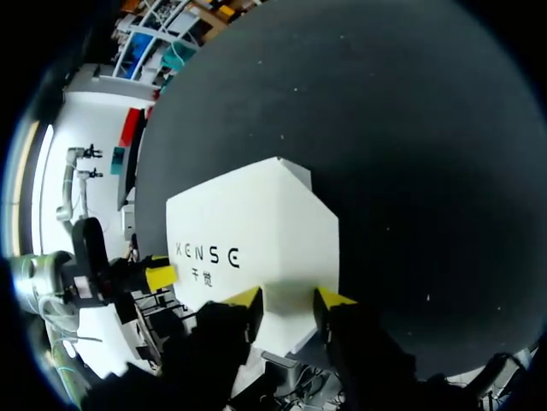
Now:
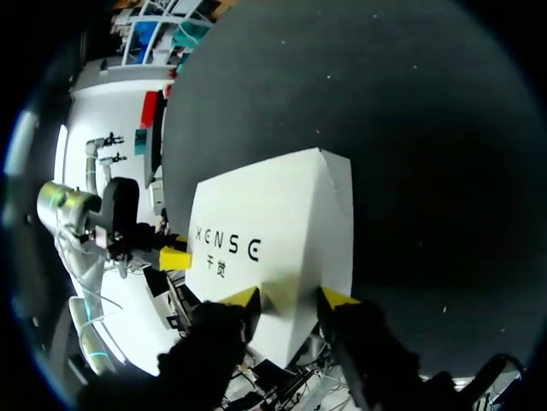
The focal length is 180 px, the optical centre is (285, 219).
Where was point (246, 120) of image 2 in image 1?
[218, 137]
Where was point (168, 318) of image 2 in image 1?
[138, 349]
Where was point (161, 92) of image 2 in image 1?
[143, 111]
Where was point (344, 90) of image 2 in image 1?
[309, 104]
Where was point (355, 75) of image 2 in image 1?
[320, 91]
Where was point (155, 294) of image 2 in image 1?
[123, 322]
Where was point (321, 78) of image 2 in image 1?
[290, 96]
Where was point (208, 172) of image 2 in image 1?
[179, 190]
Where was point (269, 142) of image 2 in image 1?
[238, 156]
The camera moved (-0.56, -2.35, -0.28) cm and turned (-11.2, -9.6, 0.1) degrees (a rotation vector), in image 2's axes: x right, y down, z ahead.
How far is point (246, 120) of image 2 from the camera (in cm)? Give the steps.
Match in image 1: (218, 137)
Lens distortion: too large to triangulate
Depth by eye ≈ 19.8 cm
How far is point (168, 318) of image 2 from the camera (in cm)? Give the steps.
Match in image 1: (138, 349)
Lens distortion: too large to triangulate
Depth by eye ≈ 232.8 cm
